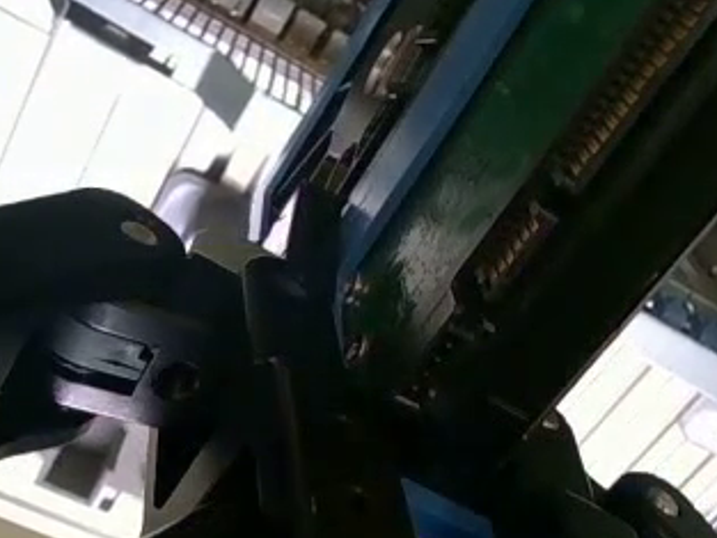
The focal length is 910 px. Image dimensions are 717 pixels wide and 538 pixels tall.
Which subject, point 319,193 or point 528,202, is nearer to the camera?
point 528,202

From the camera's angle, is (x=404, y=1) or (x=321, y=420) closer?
(x=321, y=420)

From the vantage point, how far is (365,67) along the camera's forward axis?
16.5 centimetres

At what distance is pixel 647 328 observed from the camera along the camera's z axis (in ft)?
1.053

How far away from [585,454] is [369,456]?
1.679 ft

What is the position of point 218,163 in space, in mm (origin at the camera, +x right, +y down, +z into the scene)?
(-72, -54, 471)

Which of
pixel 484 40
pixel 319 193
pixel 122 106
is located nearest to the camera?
pixel 484 40

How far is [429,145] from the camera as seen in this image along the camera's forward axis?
0.122 meters

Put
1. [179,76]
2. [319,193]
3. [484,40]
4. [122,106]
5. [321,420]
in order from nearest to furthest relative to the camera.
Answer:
1. [321,420]
2. [484,40]
3. [319,193]
4. [179,76]
5. [122,106]

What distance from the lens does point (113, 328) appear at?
108 millimetres

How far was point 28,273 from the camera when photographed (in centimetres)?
9.4

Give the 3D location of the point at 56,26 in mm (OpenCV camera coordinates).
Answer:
(-94, -75, 282)

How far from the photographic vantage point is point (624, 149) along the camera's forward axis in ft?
0.319

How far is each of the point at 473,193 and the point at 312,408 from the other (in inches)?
1.34

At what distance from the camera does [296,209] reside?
0.150 metres

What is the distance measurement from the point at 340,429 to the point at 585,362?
32 mm

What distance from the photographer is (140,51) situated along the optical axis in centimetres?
29.1

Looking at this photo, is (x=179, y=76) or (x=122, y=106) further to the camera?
(x=122, y=106)

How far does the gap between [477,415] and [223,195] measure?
0.380 metres

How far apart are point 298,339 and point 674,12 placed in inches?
2.15

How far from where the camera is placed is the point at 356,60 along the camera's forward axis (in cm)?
16.9

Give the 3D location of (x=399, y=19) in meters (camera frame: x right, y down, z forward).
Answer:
(0.007, -0.043, 0.160)

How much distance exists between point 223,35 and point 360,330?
0.853 feet
